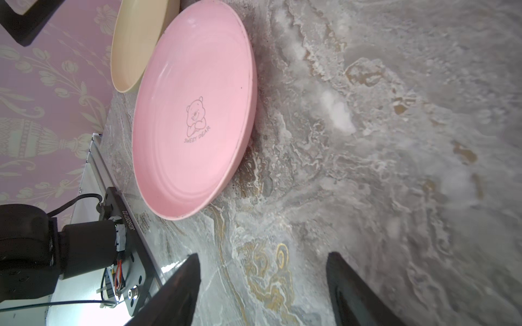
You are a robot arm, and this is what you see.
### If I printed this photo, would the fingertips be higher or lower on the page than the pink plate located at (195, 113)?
lower

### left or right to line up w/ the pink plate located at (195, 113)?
left

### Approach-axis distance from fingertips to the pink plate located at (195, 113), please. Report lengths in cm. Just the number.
14.1

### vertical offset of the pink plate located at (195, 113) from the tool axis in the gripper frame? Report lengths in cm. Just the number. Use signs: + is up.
4.0

